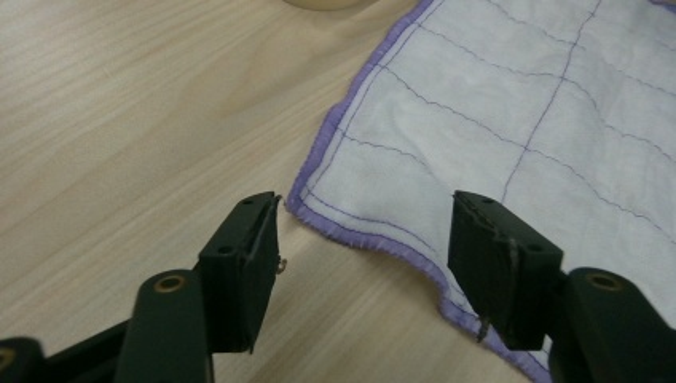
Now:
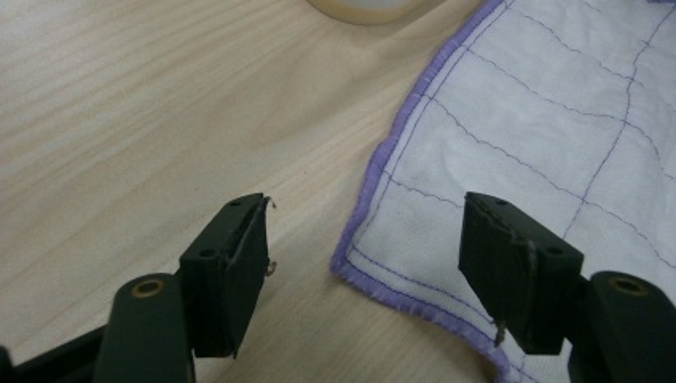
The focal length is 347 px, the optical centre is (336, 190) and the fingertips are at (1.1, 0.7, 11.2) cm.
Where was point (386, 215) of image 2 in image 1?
[339, 165]
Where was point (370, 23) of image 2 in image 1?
[330, 8]
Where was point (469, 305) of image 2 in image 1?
[410, 232]
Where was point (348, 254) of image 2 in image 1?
[304, 198]
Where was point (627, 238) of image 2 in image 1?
[564, 177]
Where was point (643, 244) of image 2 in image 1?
[580, 183]
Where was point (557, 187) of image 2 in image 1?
[501, 138]
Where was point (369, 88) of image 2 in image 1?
[327, 62]
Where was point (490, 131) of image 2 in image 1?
[438, 93]
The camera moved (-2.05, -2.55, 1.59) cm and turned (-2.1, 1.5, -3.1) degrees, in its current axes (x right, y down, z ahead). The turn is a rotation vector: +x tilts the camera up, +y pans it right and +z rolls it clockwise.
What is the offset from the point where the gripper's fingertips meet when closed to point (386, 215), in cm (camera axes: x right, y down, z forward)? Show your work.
Match in image 1: (339, 165)
Lens distortion: small
With the camera's turn undone = (339, 165) rotated by (2.1, -1.5, 3.1) degrees = (332, 152)
Parallax in y = 152 - 215 = -63 px
Pixels from centre = 152 - 190 = -38 px
Depth = (focal length · move down - pixels from centre · move ahead) / parallax = (347 · (-2.55) - (-38) · 1.59) / (-63) = (-884.85 - (-60.42)) / (-63) = -824.43 / (-63) = 13.1 cm
Right of the camera = (x - centre x) · depth / focal length = (386 - 336) · 13.1 / 347 = 1.9 cm
Down from the camera = (y - centre y) · depth / focal length = (215 - 190) · 13.1 / 347 = 0.9 cm
From the fingertips = (right, down, depth) - fingertips = (1.9, 0.9, 13.1) - (1.1, 0.7, 11.2) = (0.8, 0.2, 1.9) cm
Would the fingertips close on that exact spot? no
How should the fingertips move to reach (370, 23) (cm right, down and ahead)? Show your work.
Match in image 1: (330, 8)
Lens distortion: small
With the camera's turn undone = (330, 8) rotated by (2.1, -1.5, 3.1) degrees = (331, -9)
Parallax in x = 331 - 370 = -39 px
Pixels from centre = 331 - 336 = -5 px
Depth = (focal length · move right - pixels from centre · move ahead) / parallax = (347 · (-2.05) - (-5) · 1.59) / (-39) = (-711.35 - (-7.95)) / (-39) = -703.4 / (-39) = 18.0 cm
Right of the camera = (x - centre x) · depth / focal length = (370 - 336) · 18.0 / 347 = 1.8 cm
Down from the camera = (y - centre y) · depth / focal length = (23 - 190) · 18.0 / 347 = -8.7 cm
From the fingertips = (right, down, depth) - fingertips = (1.8, -8.7, 18.0) - (1.1, 0.7, 11.2) = (0.7, -9.4, 6.8) cm
Would the fingertips close on that exact spot? no
